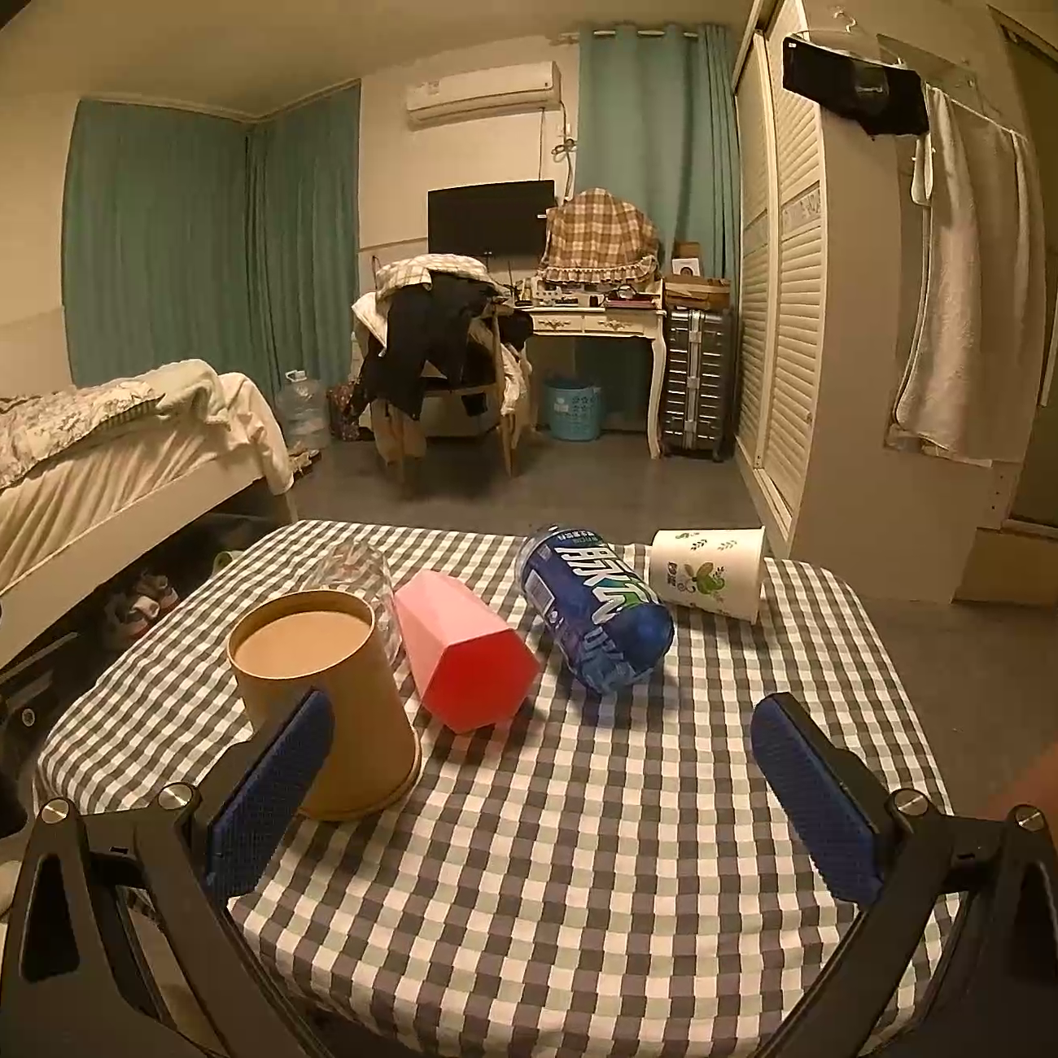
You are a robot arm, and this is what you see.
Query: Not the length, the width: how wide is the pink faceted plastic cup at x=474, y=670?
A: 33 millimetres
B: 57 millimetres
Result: B: 57 millimetres
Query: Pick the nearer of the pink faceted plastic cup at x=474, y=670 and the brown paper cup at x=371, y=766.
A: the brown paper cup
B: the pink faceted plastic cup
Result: A: the brown paper cup
